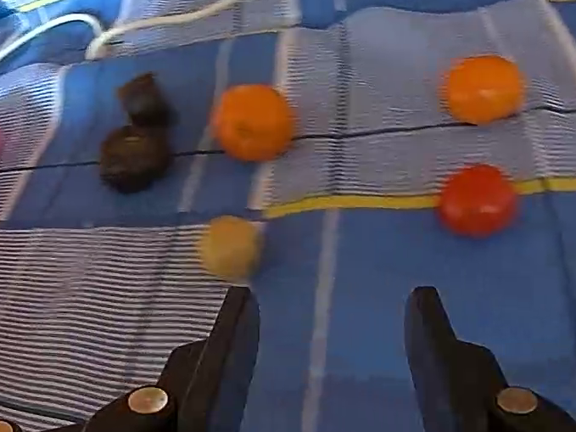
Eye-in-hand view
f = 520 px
(1) which is smaller irl, the small orange at (x=254, y=122) or the tomato at (x=476, y=203)
Solution: The tomato.
(2) To head to the small orange at (x=254, y=122), should the tomato at (x=476, y=203) move down or up in the image?
Solution: Up.
(3) answer left or right: which way must the tomato at (x=476, y=203) move to be horizontally centred in the image?
Solution: Left.
(4) In the photo, is the small orange at (x=254, y=122) right or left of the tomato at (x=476, y=203)?
Solution: Left.
